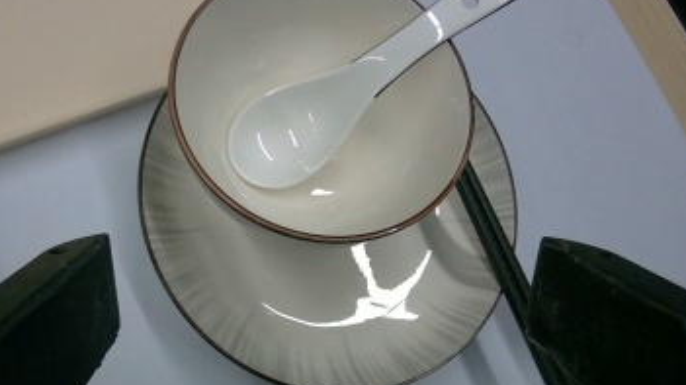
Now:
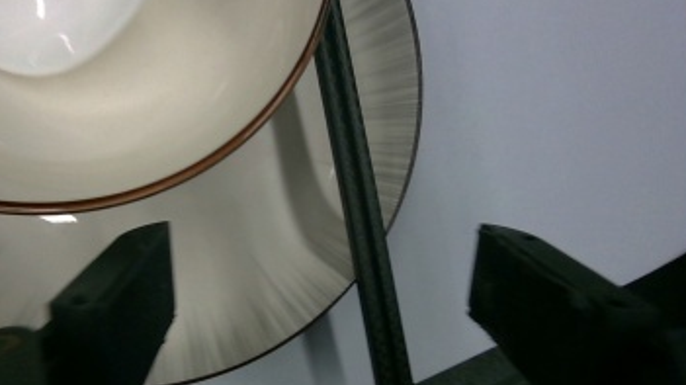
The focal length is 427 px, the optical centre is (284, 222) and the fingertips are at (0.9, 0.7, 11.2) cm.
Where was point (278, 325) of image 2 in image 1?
[456, 334]
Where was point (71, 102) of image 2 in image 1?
[299, 202]
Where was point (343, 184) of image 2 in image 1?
[477, 225]
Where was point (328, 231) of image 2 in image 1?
[467, 265]
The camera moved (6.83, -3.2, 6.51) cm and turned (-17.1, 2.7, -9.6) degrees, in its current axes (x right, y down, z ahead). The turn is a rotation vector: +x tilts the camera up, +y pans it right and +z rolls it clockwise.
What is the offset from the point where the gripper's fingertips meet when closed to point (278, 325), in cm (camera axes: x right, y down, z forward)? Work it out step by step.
Same point in image 1: (456, 334)
Lens distortion: small
Without the rotation = (456, 334) rotated by (17.1, -2.7, 9.6) degrees = (417, 228)
Shift in x = 417 − 278 = 139 px
Pixels from centre = 417 − 284 = 133 px
Depth = (focal length × move right − pixels from centre × move ahead) / shift = (427 × 6.83 − 133 × 6.51) / 139 = (2916.41 − 865.83) / 139 = 2050.58 / 139 = 14.8 cm
Right of the camera = (x − centre x) × depth / focal length = (278 − 284) × 14.8 / 427 = -0.2 cm
Down from the camera = (y − centre y) × depth / focal length = (325 − 222) × 14.8 / 427 = 3.6 cm
Offset = (right, down, depth) − fingertips = (-0.2, 3.6, 14.8) − (0.9, 0.7, 11.2) = (-1.1, 2.9, 3.6) cm
If I closed now, would that point be between the fingertips? no
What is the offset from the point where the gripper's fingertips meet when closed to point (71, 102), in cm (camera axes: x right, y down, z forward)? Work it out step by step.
Same point in image 1: (299, 202)
Lens distortion: small
Without the rotation = (299, 202) rotated by (17.1, -2.7, 9.6) degrees = (294, 70)
Shift in x = 294 − 71 = 223 px
Pixels from centre = 294 − 284 = 10 px
Depth = (focal length × move right − pixels from centre × move ahead) / shift = (427 × 6.83 − 10 × 6.51) / 223 = (2916.41 − 65.1) / 223 = 2851.31 / 223 = 12.8 cm
Right of the camera = (x − centre x) × depth / focal length = (71 − 284) × 12.8 / 427 = -6.4 cm
Down from the camera = (y − centre y) × depth / focal length = (102 − 222) × 12.8 / 427 = -3.6 cm
Offset = (right, down, depth) − fingertips = (-6.4, -3.6, 12.8) − (0.9, 0.7, 11.2) = (-7.3, -4.3, 1.6) cm
If I closed now, would that point be between the fingertips? no
